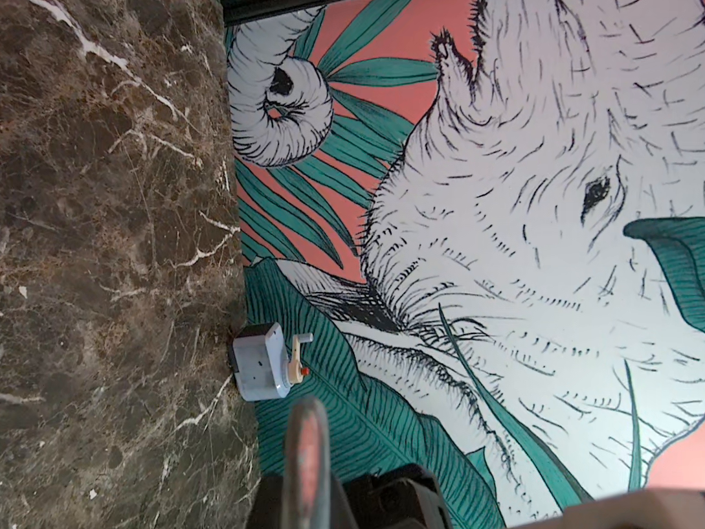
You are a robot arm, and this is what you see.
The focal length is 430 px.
camera depth of the spot at pixel x=467, y=238	643 millimeters
d(the spot at pixel x=12, y=269, the spot at pixel x=694, y=74)	746 millimeters
lens-to-spot at pixel x=694, y=74 distance	584 millimeters
